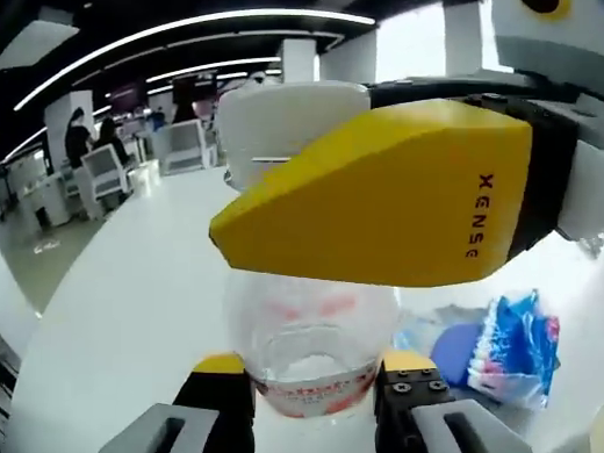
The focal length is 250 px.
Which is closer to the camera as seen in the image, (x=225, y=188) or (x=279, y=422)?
(x=279, y=422)

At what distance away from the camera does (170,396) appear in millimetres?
162

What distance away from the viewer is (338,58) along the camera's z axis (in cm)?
452.3

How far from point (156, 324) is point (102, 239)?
346 mm

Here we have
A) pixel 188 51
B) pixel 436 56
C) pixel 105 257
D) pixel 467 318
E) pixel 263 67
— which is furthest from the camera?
pixel 263 67

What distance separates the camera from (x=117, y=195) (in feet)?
6.954

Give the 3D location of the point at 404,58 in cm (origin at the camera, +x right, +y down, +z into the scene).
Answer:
(151.4, -257.5, 285.8)

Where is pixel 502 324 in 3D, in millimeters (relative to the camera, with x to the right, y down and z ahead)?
(219, 101, 186)

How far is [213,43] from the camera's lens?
150.68 inches

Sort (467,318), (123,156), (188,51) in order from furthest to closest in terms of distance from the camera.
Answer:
1. (188,51)
2. (123,156)
3. (467,318)

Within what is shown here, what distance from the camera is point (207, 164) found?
7.558 feet

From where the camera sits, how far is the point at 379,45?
3269 millimetres

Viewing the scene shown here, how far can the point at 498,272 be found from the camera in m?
0.296

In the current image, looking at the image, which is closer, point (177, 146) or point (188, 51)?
point (177, 146)

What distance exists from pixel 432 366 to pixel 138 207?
2.334ft

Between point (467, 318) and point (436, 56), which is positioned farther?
point (436, 56)

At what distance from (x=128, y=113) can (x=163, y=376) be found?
133.75 inches

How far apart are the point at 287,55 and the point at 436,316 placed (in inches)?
224.18

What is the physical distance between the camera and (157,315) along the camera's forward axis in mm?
252

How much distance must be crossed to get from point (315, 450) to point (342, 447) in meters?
0.021

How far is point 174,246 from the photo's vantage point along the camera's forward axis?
0.387 m

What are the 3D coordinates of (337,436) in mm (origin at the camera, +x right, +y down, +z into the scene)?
(27, 161, 138)

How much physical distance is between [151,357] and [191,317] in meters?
0.070
